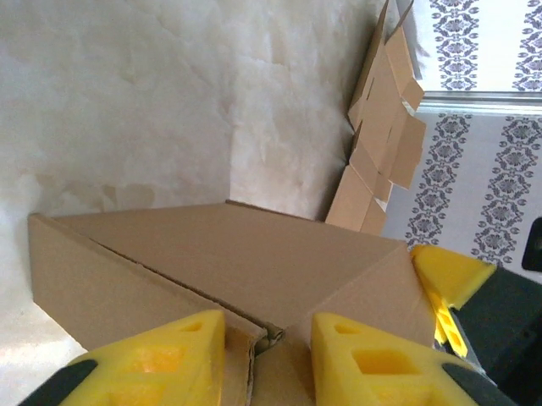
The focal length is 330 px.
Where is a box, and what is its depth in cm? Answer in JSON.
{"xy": [115, 275], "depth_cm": 13.0}
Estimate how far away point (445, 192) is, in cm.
73.6
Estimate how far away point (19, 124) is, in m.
0.161
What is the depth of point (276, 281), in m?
0.121
